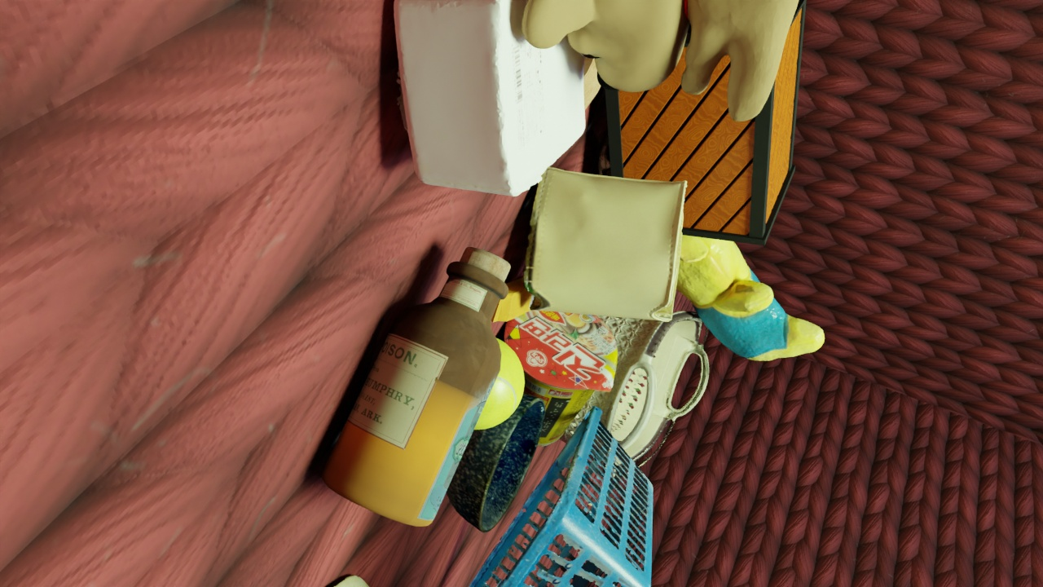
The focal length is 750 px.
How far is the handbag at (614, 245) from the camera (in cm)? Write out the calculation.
Endpoints: (529, 237), (679, 252)
Real size ~ 11.8 cm
Apparent size = sqrt((679 - 529)**2 + (252 - 237)**2) = 151 px
Distance = focal length * real size / apparent size = 750 * 11.8 / 151 = 58.6 cm
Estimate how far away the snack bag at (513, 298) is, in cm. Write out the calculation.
Endpoints: (521, 279), (501, 322)
Real size ~ 3.9 cm
Apparent size = sqrt((521 - 501)**2 + (322 - 279)**2) = 47 px
Distance = focal length * real size / apparent size = 750 * 3.9 / 47 = 62.2 cm
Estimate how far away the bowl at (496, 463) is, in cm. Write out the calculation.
Endpoints: (528, 394), (470, 524)
Real size ~ 11.5 cm
Apparent size = sqrt((528 - 470)**2 + (524 - 394)**2) = 142 px
Distance = focal length * real size / apparent size = 750 * 11.5 / 142 = 60.7 cm
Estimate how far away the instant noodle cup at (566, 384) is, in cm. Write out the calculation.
Endpoints: (546, 310), (546, 445)
Real size ~ 12.2 cm
Apparent size = 445 - 310 = 135 px
Distance = focal length * real size / apparent size = 750 * 12.2 / 135 = 67.8 cm
